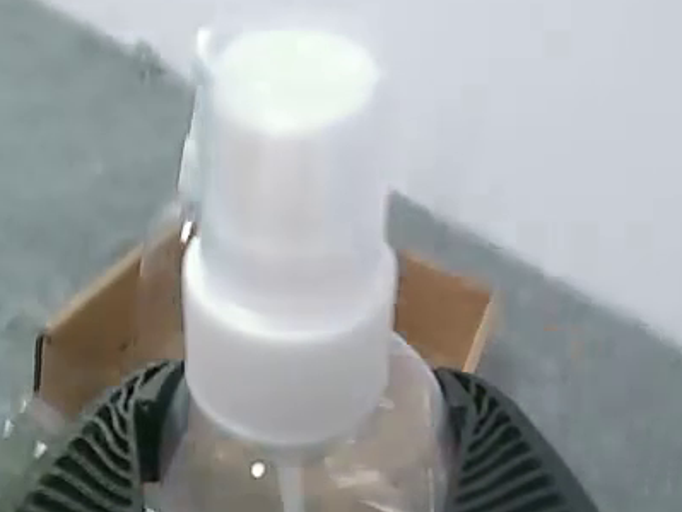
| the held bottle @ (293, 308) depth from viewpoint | 8.6cm |
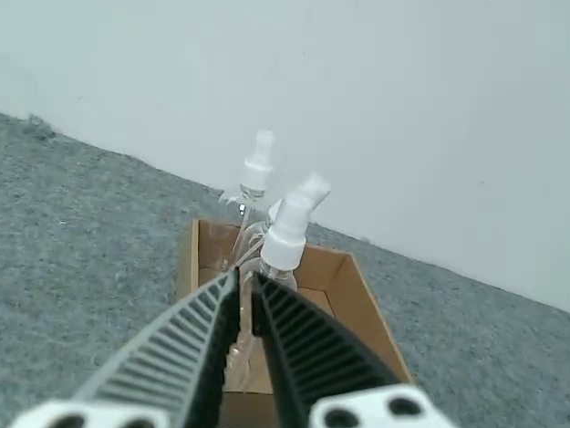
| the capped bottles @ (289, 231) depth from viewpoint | 22.3cm |
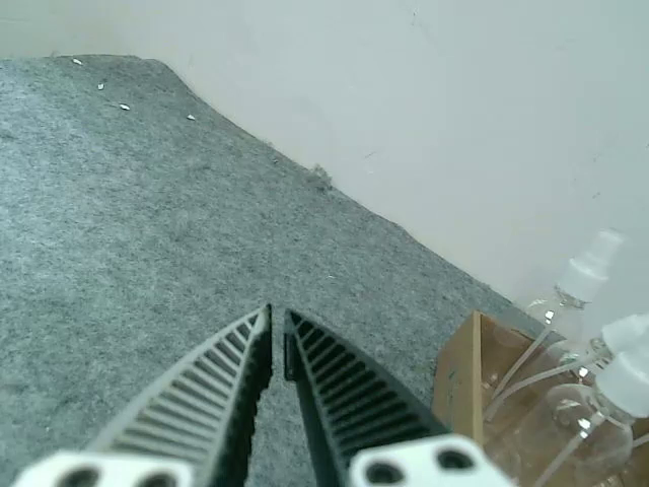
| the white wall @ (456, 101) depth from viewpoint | 46.6cm |
